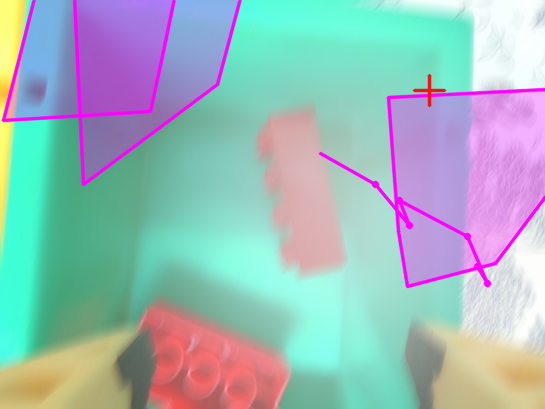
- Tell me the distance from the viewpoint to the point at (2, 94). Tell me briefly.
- 9.2 centimeters from the camera.
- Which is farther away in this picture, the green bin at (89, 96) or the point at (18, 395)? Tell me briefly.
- The green bin at (89, 96), I'd say.
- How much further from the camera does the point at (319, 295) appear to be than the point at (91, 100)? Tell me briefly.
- 6.0 centimeters behind.
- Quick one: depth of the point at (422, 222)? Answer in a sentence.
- The camera is 10.4 centimeters from the point at (422, 222).
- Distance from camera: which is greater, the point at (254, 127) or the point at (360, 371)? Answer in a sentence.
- The point at (254, 127) is more distant.
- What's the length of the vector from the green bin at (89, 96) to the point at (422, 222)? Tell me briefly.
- roughly 10.6 centimeters
